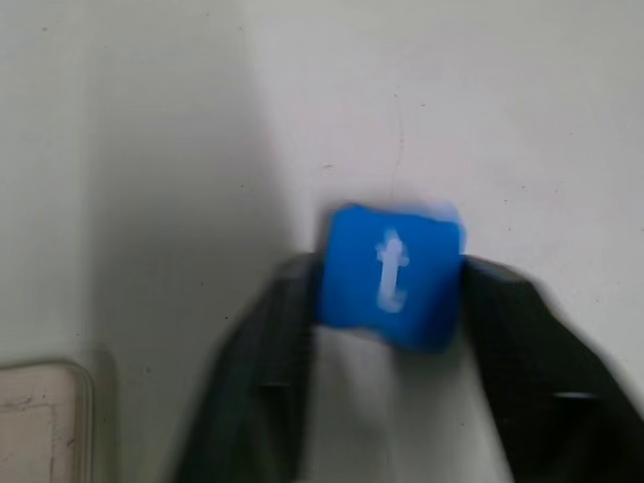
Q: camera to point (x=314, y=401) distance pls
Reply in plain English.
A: The distance between the lens and point (x=314, y=401) is 93 mm.
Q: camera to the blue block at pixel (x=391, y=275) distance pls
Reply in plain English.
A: The distance between the lens and the blue block at pixel (x=391, y=275) is 94 mm.
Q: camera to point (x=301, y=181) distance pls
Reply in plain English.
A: The distance between the lens and point (x=301, y=181) is 113 mm.
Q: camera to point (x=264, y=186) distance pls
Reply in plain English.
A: The distance between the lens and point (x=264, y=186) is 113 mm.
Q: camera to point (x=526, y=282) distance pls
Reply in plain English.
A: The distance between the lens and point (x=526, y=282) is 80 mm.
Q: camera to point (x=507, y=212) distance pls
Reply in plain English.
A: The distance between the lens and point (x=507, y=212) is 111 mm.
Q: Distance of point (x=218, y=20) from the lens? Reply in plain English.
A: The camera is separated from point (x=218, y=20) by 131 mm.
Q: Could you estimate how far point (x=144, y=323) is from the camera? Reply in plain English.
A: The estimated depth of point (x=144, y=323) from the camera is 100 mm.
